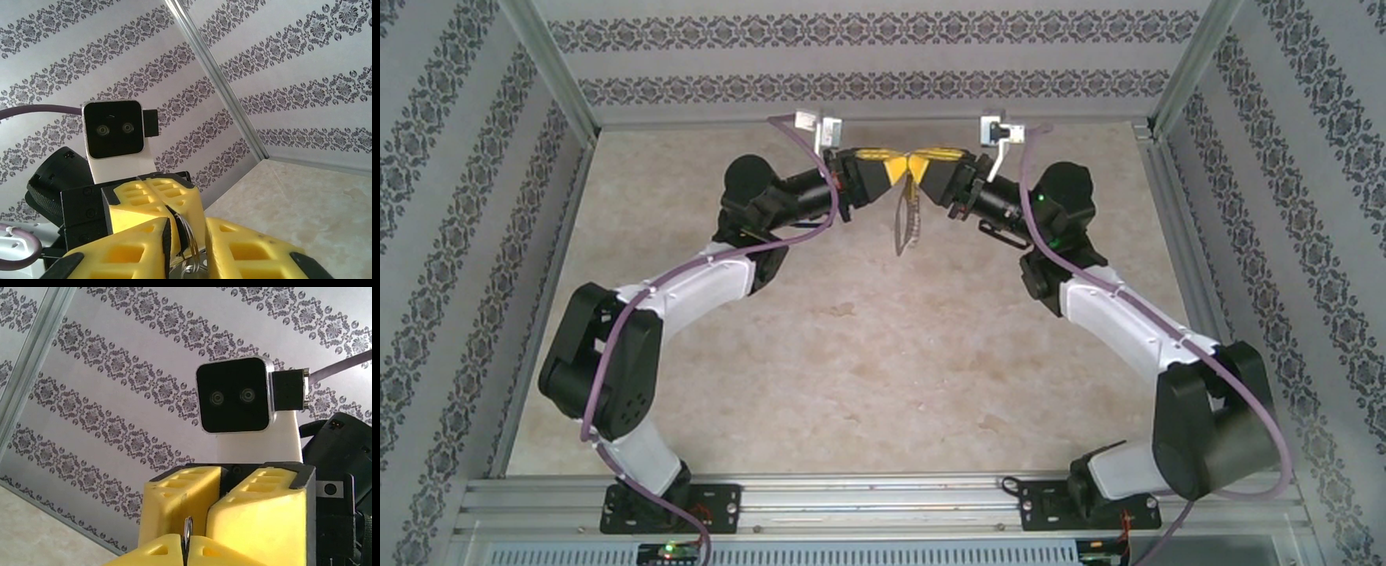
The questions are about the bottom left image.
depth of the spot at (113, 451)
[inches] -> 27.6
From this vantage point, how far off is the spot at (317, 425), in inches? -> 10.1
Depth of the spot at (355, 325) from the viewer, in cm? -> 61.4
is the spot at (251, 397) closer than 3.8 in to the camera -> no
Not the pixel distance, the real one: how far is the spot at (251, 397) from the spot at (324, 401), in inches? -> 20.6
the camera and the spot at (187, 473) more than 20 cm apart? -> no
